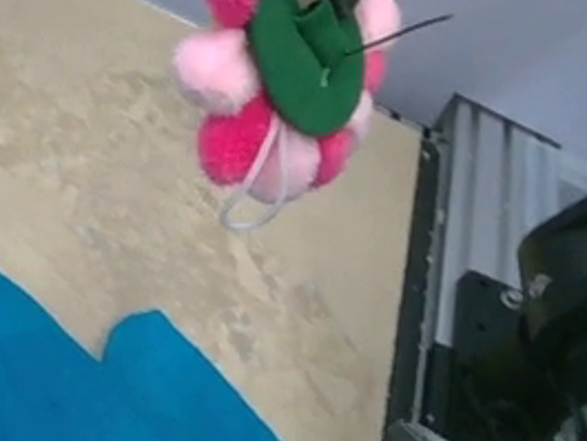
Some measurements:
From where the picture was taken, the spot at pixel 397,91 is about 833mm away.
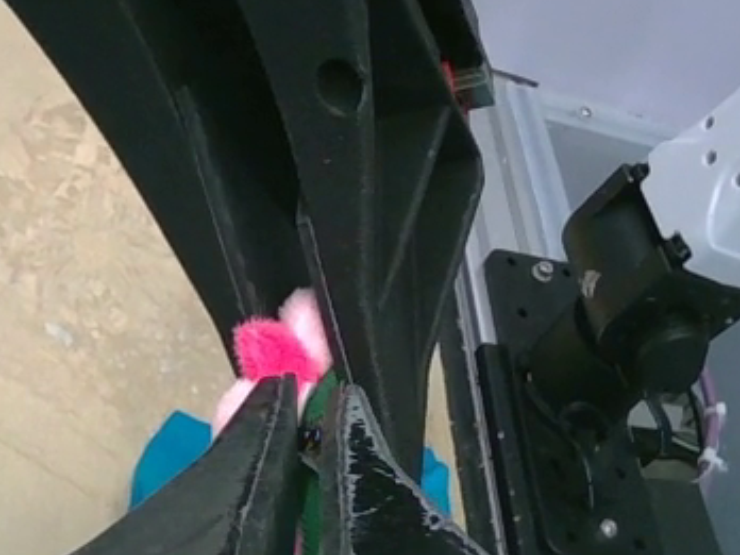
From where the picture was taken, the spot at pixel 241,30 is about 169mm away.
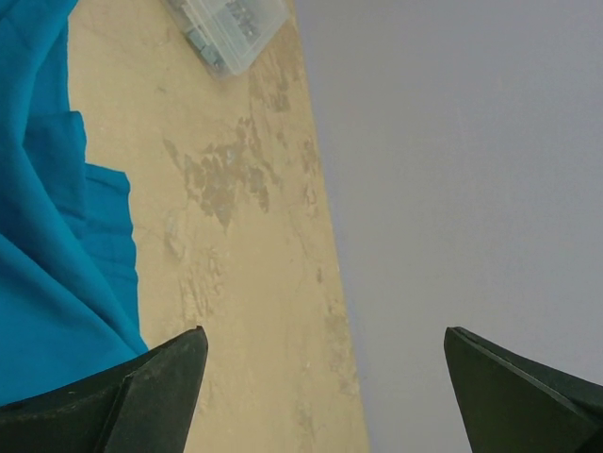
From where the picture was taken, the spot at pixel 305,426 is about 538mm away.
